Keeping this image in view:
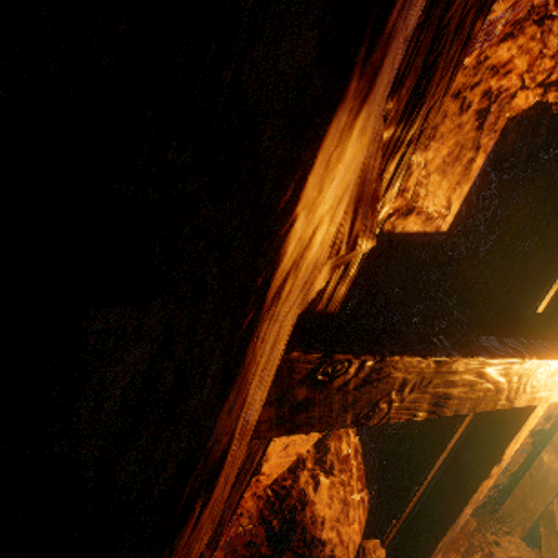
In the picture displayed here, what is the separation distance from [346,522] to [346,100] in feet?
8.77

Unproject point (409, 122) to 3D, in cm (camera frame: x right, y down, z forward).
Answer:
(31, -35, 137)

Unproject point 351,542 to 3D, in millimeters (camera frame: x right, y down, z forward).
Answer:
(385, 1397, 2889)

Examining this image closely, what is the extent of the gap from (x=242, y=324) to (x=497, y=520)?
4759 millimetres

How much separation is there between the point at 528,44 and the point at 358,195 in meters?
1.65

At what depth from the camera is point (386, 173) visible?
55.5 inches

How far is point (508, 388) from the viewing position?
226cm

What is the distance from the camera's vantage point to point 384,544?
10.1 feet

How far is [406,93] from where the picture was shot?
4.33ft

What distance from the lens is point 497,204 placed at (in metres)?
2.55

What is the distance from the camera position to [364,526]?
2.99 meters

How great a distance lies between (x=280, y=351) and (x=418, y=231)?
1517mm

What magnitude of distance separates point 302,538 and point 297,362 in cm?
170

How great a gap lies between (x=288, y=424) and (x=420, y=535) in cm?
222

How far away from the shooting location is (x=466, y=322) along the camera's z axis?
296 centimetres

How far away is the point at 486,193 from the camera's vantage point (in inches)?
96.3

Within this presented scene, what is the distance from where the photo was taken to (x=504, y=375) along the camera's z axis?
85.2 inches

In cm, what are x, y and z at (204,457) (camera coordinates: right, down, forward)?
(-9, 24, 76)
